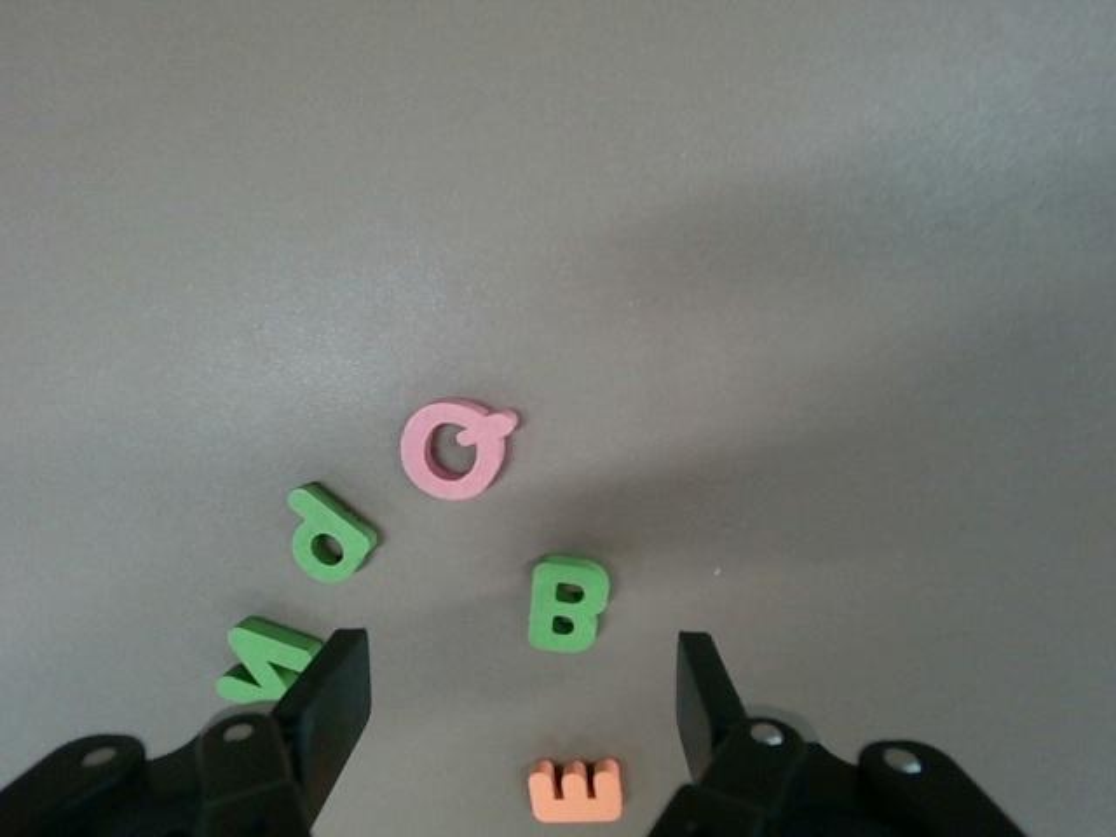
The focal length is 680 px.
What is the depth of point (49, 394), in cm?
23.2
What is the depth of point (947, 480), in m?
0.212
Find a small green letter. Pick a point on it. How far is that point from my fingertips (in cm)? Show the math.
Where the fingertips would meet: pixel (521, 681), depth ≈ 16.4 cm
Small green letter: pixel (567, 585), depth ≈ 22.8 cm
Ahead = object depth − fingertip depth = 22.8 − 16.4 = 6.4 cm
Right of the fingertips ≈ 1.2 cm
Down from the fingertips ≈ -0.9 cm
Straight-line distance = √(ahead² + right² + down²) = √(6.4² + 1.2² + (-0.9)²) = 6.6 cm
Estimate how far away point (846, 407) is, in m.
0.210
